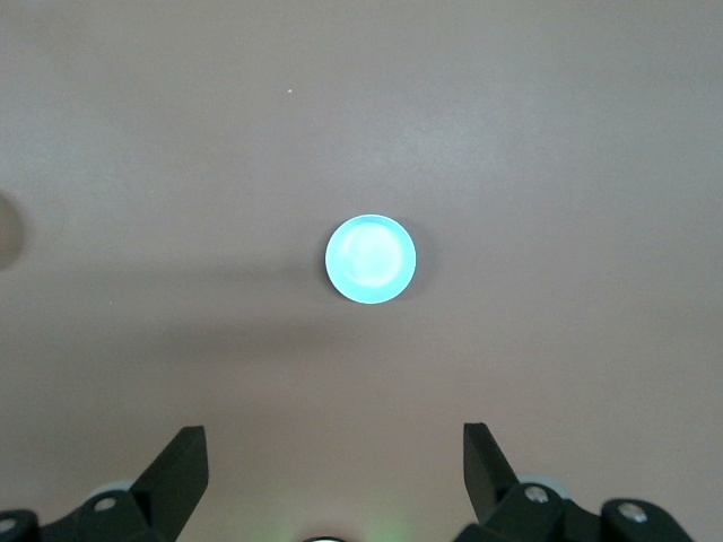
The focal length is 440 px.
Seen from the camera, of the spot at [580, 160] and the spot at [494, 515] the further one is the spot at [580, 160].
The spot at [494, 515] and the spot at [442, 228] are 52.7 centimetres apart.
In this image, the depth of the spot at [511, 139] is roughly 58.7 centimetres.
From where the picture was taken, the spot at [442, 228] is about 60.9 centimetres away.
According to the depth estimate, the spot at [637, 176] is 59.6 centimetres from the camera.
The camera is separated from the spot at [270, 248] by 61.3 centimetres.
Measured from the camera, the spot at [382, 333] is 63.5 centimetres away.
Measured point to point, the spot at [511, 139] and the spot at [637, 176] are 18.4 centimetres apart.
